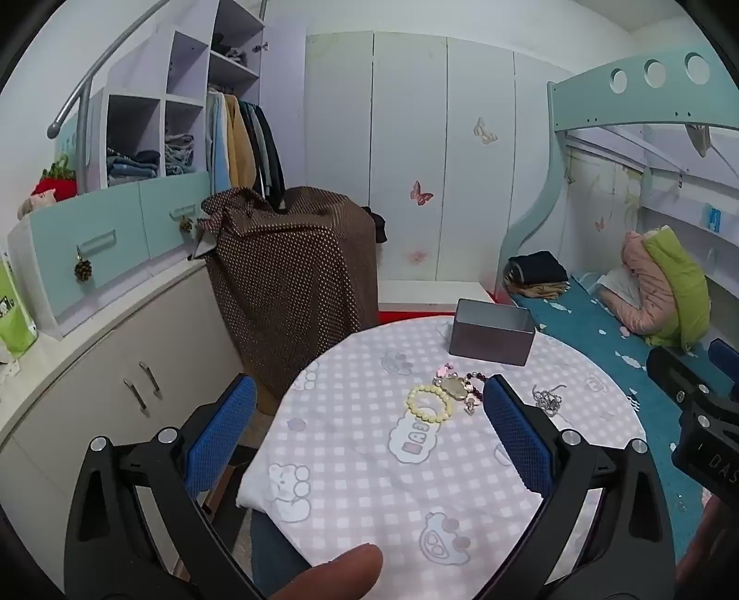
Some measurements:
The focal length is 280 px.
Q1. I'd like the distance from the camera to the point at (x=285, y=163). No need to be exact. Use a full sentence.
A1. From the lens, the point at (x=285, y=163) is about 133 centimeters away.

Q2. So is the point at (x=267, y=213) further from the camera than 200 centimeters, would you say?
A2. Nope.

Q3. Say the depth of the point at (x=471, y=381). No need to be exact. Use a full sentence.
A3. The depth of the point at (x=471, y=381) is 41 centimeters.

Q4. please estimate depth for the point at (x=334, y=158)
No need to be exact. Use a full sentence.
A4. The distance between the camera and the point at (x=334, y=158) comes out to 138 centimeters.

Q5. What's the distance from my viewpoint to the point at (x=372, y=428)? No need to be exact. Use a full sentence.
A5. Relative to the camera, the point at (x=372, y=428) sits at a depth of 34 centimeters.

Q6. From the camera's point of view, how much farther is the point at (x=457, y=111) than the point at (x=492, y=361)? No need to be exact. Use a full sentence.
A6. Relative to the point at (x=492, y=361), the point at (x=457, y=111) is further back by 77 centimeters.

